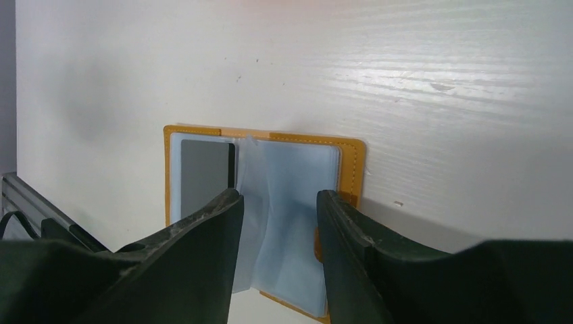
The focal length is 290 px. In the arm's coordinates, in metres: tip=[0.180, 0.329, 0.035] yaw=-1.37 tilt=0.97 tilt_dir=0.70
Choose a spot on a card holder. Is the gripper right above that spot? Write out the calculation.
Card holder: pixel (291, 165)
Where the gripper would land: (300, 191)
Offset right in the picture ≈ -0.006 m
Offset up in the picture ≈ 0.015 m
Picture right, in the arm's axes = (cos(yaw), sin(yaw)) = (cos(-1.37), sin(-1.37)) = (0.199, -0.980)
Picture up, in the arm's axes = (-sin(yaw), cos(yaw)) = (0.980, 0.199)
Move = offset right * picture right + offset up * picture up = -0.006 * (0.199, -0.980) + 0.015 * (0.980, 0.199) = (0.014, 0.009) m
Goal = tip + move = (0.180, 0.329) + (0.014, 0.009) = (0.194, 0.338) m
Distance to move = sqrt(0.014^2 + 0.009^2) = 0.017 m
Lined up (within 0.02 m)? 0.017 < 0.02, so yes
